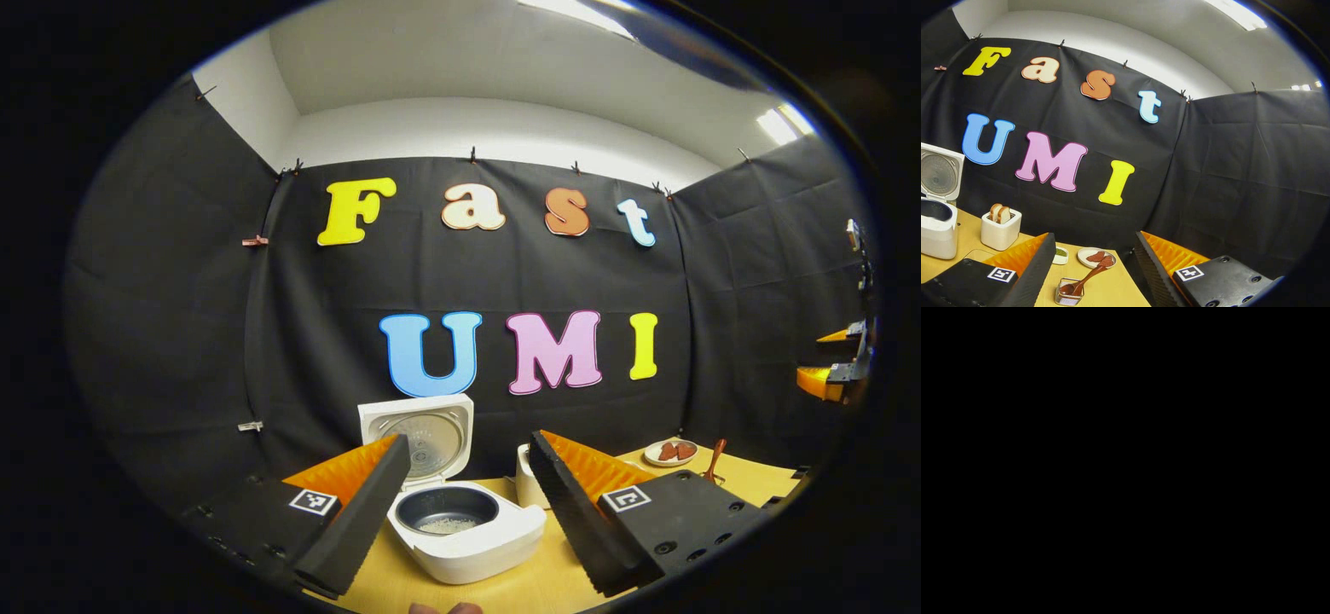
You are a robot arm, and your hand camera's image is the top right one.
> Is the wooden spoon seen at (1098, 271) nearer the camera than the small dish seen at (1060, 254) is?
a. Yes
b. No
a. Yes
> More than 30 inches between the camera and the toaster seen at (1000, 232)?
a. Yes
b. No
b. No
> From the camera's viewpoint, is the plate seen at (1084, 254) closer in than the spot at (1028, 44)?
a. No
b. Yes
b. Yes
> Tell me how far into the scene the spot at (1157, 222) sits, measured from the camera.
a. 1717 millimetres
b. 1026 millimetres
b. 1026 millimetres
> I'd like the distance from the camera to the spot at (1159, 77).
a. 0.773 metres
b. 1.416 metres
b. 1.416 metres
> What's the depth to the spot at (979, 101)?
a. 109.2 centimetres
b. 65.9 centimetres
b. 65.9 centimetres
